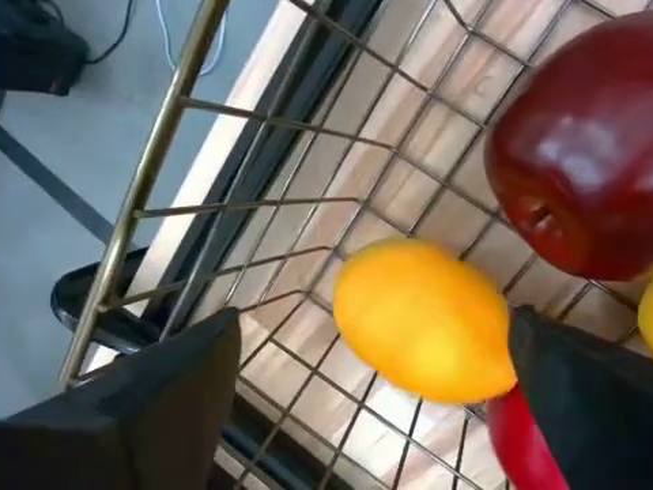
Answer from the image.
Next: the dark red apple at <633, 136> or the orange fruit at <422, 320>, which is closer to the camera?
The dark red apple is the nearer one.
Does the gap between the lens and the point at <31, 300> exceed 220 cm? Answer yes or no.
No.
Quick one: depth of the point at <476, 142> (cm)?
19.0 cm, roughly.
